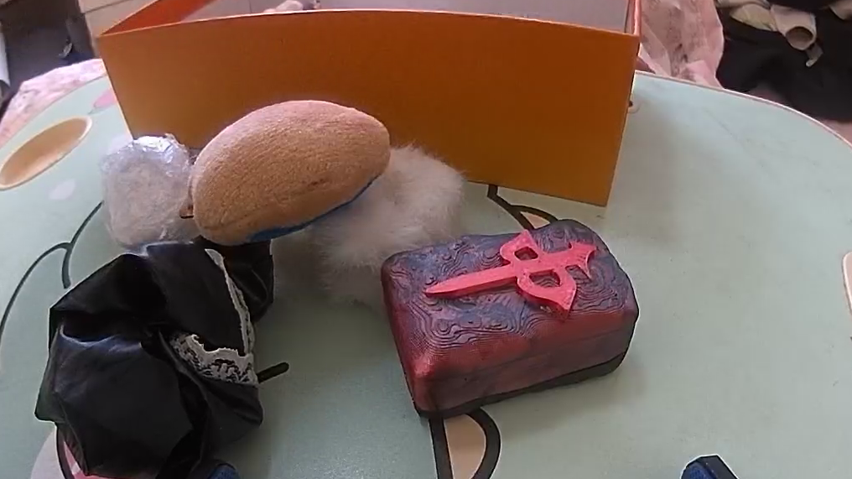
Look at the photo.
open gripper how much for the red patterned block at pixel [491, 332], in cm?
4.1 centimeters
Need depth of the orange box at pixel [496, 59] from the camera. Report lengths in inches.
6.0 inches
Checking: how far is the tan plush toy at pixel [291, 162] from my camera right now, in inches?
4.7 inches
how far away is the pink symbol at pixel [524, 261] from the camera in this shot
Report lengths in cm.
13.1 centimeters
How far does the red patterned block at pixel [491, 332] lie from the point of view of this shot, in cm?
11.6 centimeters
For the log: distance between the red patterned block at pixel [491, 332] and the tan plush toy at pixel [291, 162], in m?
0.064 meters
